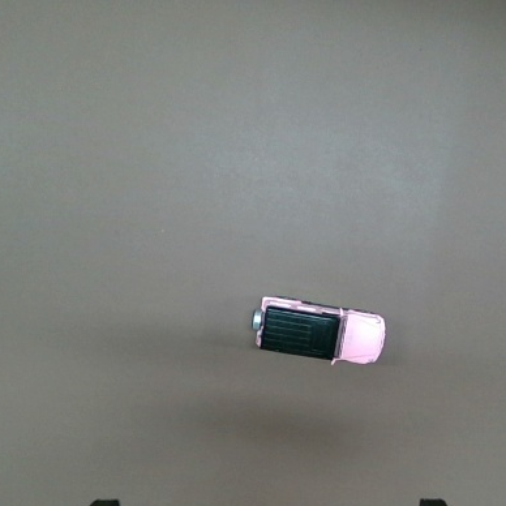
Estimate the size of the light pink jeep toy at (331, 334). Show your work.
Physical span ≈ 12.8 cm
Edge pixels: (252, 320), (382, 343)
Span in pixels = √((382 - 252)² + (343 - 320)²) = 132 px
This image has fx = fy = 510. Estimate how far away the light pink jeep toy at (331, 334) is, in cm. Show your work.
Distance from the camera = focal length × physical span / span in pixels = 510 × 12.8 / 132 = 49.5 cm
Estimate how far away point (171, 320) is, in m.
0.51
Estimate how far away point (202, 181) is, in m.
0.50
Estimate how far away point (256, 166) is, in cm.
49.5
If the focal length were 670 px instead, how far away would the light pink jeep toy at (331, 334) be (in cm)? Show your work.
Distance from the camera = focal length × physical span / span in pixels = 670 × 12.8 / 132 = 65.0 cm
